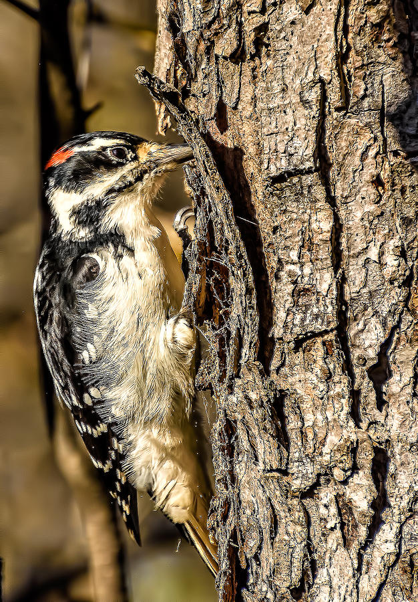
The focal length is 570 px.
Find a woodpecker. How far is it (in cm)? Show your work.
Position in the image: (124, 326)
Endpoints: (87, 135), (214, 573)
Size in the image = √((214 − 87)² + (573 − 135)²) = 456 px
Real size ≈ 19.0 cm
Distance from the camera = focal length × real size ÷ size in the image = 570 × 19.0 ÷ 456 = 23.8 cm
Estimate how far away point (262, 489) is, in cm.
16.7
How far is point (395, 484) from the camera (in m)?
0.152
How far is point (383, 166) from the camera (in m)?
0.150
